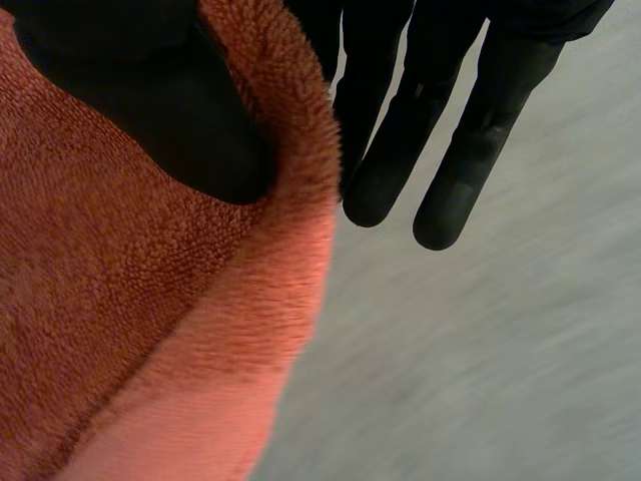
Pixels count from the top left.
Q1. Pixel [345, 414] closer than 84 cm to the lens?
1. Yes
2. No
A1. 1

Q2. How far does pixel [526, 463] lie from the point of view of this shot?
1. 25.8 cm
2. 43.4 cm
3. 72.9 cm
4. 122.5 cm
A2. 2

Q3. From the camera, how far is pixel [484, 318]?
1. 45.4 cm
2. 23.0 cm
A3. 1

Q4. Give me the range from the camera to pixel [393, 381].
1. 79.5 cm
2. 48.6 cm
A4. 2

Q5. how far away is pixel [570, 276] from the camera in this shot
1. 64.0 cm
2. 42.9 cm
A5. 2

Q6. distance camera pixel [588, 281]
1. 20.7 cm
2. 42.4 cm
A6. 2

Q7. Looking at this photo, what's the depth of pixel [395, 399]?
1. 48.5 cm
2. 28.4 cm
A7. 1

